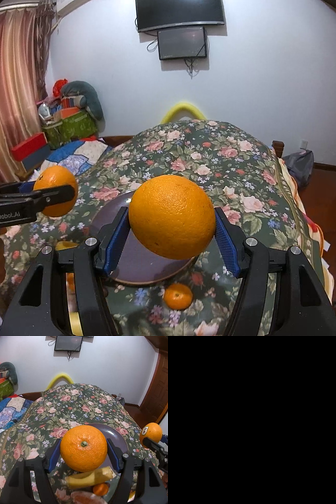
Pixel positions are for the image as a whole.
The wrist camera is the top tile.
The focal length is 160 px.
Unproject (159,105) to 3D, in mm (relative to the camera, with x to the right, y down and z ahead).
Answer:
(-79, -581, 1411)

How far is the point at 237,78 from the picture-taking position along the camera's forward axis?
109.4cm

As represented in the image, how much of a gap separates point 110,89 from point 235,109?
1.226 metres

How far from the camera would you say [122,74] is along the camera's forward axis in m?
1.316

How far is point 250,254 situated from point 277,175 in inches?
16.91

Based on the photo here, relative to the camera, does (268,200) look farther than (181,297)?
Yes

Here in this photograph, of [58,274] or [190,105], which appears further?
[190,105]

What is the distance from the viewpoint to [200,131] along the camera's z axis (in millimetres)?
571

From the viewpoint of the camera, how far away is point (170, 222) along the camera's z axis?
8.4 cm

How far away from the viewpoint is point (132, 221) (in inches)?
3.79

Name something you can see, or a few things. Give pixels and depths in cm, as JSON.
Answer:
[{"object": "tangerine", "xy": [178, 296], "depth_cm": 13.6}]

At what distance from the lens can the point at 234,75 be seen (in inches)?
42.83

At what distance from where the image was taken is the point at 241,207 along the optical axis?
0.290 meters

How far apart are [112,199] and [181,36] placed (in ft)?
4.259

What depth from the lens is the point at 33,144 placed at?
80.8cm

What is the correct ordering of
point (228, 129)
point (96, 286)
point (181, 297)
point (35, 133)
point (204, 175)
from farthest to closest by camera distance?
1. point (35, 133)
2. point (228, 129)
3. point (204, 175)
4. point (181, 297)
5. point (96, 286)

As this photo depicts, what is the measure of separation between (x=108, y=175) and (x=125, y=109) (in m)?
1.296

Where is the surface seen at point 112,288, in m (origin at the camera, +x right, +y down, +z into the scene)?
(-0.077, 0.165, 0.165)
